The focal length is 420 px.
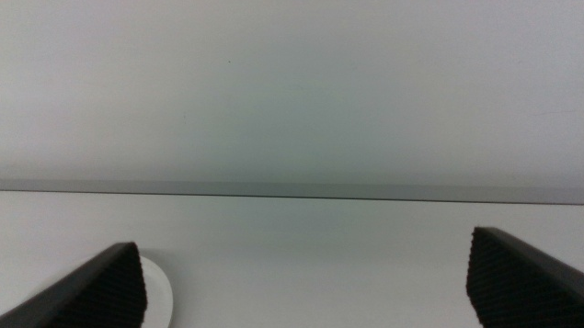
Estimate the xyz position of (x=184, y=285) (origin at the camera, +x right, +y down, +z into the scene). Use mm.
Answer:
(-137, 155, 533)

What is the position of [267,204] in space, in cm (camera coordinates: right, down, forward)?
(-3.8, 6.2, 63.9)

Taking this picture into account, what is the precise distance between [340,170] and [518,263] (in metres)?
0.600

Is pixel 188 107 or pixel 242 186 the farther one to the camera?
pixel 242 186

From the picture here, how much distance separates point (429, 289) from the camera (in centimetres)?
51.6

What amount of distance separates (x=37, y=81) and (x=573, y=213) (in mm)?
808

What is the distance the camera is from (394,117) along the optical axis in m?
0.627

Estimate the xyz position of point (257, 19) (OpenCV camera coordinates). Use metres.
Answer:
(-0.046, -0.190, 0.550)

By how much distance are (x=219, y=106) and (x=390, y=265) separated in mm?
337

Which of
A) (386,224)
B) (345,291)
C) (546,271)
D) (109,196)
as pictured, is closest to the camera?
(546,271)

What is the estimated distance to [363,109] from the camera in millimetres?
622

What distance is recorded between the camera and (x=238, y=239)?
58.9cm

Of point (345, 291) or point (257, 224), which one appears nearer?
point (345, 291)

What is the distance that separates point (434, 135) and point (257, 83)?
284mm

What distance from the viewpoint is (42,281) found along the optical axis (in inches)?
21.03

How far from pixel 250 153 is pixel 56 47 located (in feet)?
1.036

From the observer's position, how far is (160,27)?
1.847ft

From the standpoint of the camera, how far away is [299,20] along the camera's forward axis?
54.6 cm

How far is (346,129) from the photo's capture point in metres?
0.646

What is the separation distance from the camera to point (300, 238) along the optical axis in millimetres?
587

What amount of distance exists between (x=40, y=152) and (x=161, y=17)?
33.8 cm

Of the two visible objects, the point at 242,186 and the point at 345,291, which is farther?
the point at 242,186

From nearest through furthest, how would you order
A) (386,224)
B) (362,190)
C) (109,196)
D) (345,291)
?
(345,291), (386,224), (109,196), (362,190)
